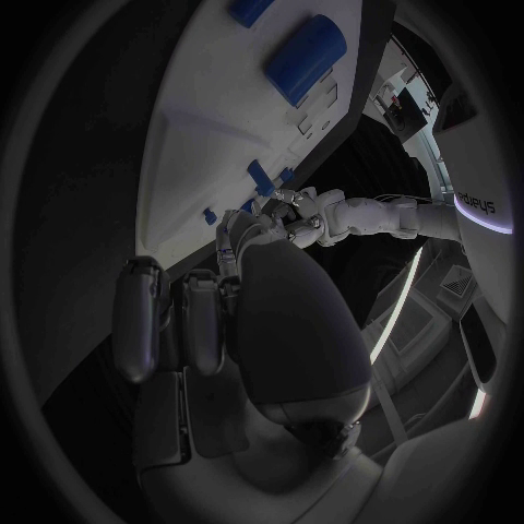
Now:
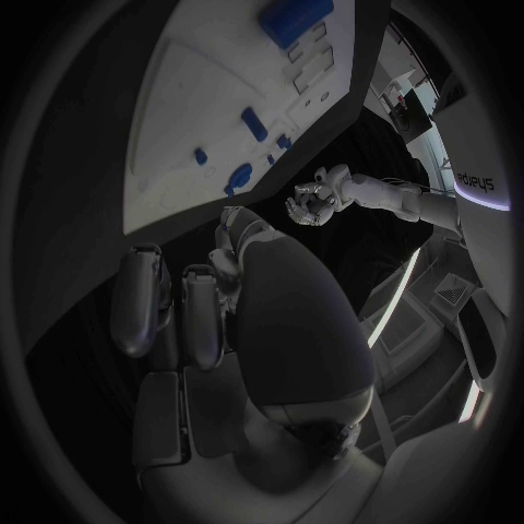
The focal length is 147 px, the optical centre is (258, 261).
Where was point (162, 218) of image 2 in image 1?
[173, 265]
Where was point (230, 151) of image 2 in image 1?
[237, 198]
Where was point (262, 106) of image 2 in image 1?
[267, 154]
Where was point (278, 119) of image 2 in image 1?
[281, 156]
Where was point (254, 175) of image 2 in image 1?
[258, 204]
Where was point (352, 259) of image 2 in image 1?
[356, 266]
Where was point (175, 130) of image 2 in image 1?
[184, 203]
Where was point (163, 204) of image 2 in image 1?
[174, 255]
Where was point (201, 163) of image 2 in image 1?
[210, 223]
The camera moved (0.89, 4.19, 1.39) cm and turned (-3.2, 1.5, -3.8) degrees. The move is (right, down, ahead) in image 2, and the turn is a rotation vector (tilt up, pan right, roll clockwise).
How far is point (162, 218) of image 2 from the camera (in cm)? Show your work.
In image 1: (173, 265)
Lens distortion: too large to triangulate
Estimated depth: about 22.2 cm
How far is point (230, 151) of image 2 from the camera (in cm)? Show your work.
In image 1: (237, 198)
Lens distortion: too large to triangulate
Estimated depth: about 19.7 cm
